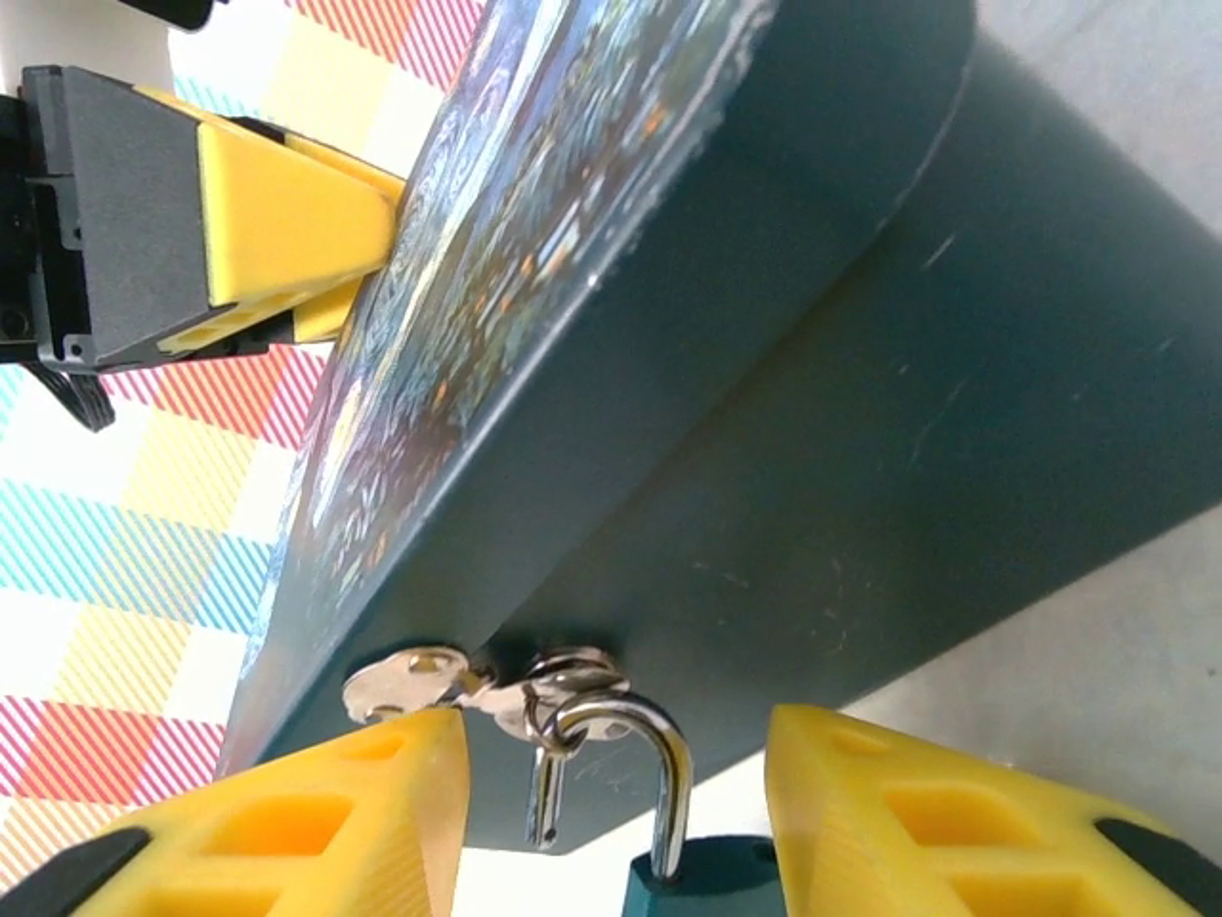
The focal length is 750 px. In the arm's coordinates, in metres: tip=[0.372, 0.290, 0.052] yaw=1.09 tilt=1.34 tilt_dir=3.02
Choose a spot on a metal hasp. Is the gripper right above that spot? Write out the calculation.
Metal hasp: at (403, 682)
Spot straight below the gripper: (614, 744)
Gap right in the image ≈ -0.005 m
Gap up in the image ≈ 0.004 m
Image right, in the arm's axes = (cos(yaw), sin(yaw)) = (cos(1.09), sin(1.09)) = (0.462, 0.887)
Image up, in the arm's axes = (-sin(yaw), cos(yaw)) = (-0.887, 0.462)
Move = gap right × image right + gap up × image up = -0.005 × (0.462, 0.887) + 0.004 × (-0.887, 0.462) = (-0.006, -0.003) m
New position = tip + move = (0.372, 0.290) + (-0.006, -0.003) = (0.366, 0.287) m
Length of the move = √((-0.006)² + (-0.003)²) = 0.007 m
Lined up (within 0.02 m)? 0.007 < 0.02, so yes
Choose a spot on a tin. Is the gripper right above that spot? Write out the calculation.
Tin: at (821, 442)
Spot straight below the gripper: (614, 744)
Gap right in the image ≈ 0.046 m
Gap up in the image ≈ 0.011 m
Image right, in the arm's axes = (cos(yaw), sin(yaw)) = (cos(1.09), sin(1.09)) = (0.462, 0.887)
Image up, in the arm's axes = (-sin(yaw), cos(yaw)) = (-0.887, 0.462)
Move = gap right × image right + gap up × image up = 0.046 × (0.462, 0.887) + 0.011 × (-0.887, 0.462) = (0.011, 0.046) m
New position = tip + move = (0.372, 0.290) + (0.011, 0.046) = (0.383, 0.336) m
Length of the move = √(0.011² + 0.046²) = 0.047 m
Lined up (within 0.02 m)? 0.047 ≥ 0.02, so no
